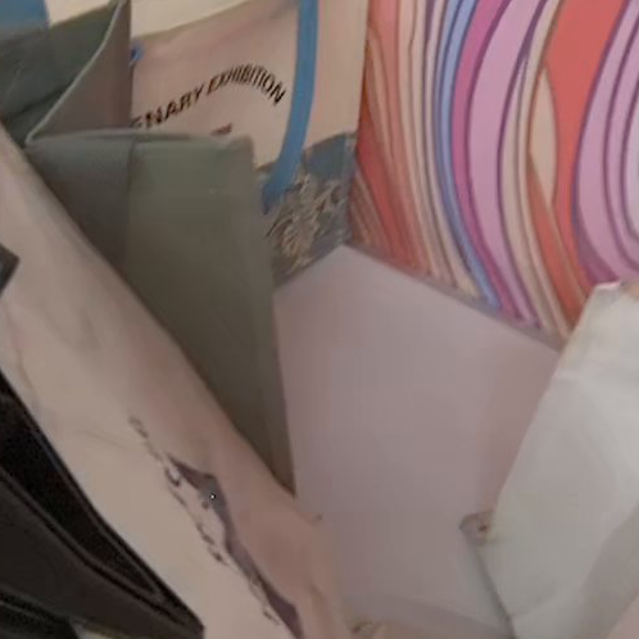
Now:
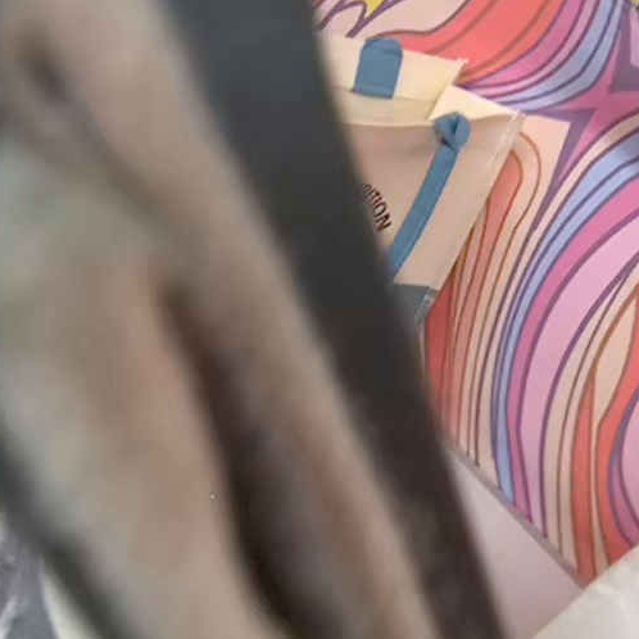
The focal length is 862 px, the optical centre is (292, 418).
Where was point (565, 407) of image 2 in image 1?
[515, 197]
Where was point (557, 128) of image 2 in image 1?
out of view
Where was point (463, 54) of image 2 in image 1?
out of view
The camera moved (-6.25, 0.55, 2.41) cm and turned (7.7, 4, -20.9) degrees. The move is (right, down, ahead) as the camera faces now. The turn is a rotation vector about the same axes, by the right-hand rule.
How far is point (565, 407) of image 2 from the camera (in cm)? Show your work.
Same point in image 1: (515, 197)
Lens distortion: small, but non-square pixels can throw off triangulation
Depth ≈ 73.3 cm
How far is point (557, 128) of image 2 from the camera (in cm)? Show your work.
Same point in image 1: out of view, so can't triangulate
Depth ≈ 67.7 cm
